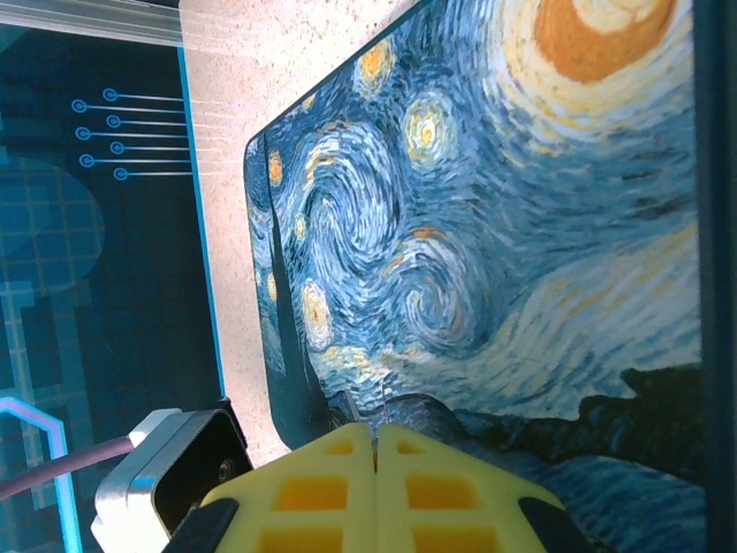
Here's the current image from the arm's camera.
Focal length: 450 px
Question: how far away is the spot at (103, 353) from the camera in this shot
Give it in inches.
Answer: About 24.4 inches

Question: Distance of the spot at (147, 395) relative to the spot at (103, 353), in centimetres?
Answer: About 8.7 centimetres

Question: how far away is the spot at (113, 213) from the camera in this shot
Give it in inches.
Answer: About 24.7 inches

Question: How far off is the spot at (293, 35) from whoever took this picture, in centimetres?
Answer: About 30.9 centimetres

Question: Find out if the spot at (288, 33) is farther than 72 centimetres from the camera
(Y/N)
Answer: N

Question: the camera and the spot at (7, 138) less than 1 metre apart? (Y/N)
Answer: Y

